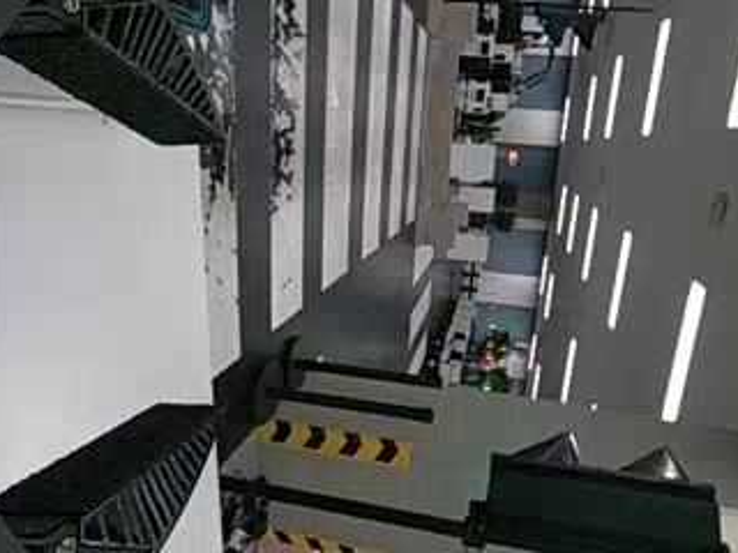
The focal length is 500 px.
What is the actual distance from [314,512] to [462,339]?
8012 mm

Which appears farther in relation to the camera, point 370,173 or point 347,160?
point 370,173

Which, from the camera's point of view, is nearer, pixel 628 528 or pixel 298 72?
pixel 628 528

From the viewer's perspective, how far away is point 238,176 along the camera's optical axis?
2163 mm

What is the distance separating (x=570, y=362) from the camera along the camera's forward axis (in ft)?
27.813

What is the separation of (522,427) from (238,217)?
6.171 ft

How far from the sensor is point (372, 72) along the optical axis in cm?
389.6

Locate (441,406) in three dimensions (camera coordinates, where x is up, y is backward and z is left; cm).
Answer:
(-77.3, -294.7, -43.5)

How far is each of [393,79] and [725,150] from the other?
2.761 m

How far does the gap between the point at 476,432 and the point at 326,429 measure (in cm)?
81.0

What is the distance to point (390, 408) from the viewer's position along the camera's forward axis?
96.19 inches

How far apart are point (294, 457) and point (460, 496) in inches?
34.54

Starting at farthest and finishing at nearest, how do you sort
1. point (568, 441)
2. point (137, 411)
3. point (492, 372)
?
point (492, 372), point (568, 441), point (137, 411)

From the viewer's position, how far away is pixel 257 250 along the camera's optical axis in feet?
7.907

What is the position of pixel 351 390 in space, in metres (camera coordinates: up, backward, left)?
(-0.734, -3.238, 0.105)

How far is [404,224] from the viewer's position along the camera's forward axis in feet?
19.341

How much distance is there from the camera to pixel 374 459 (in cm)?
248.7

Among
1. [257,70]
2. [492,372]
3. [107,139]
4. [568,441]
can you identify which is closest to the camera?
[107,139]

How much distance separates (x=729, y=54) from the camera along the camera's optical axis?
364.7 cm

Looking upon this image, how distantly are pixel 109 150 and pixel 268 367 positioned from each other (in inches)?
86.68

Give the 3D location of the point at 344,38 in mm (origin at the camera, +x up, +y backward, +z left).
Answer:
(1533, -3205, 151)

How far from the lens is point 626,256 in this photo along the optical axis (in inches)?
232.51
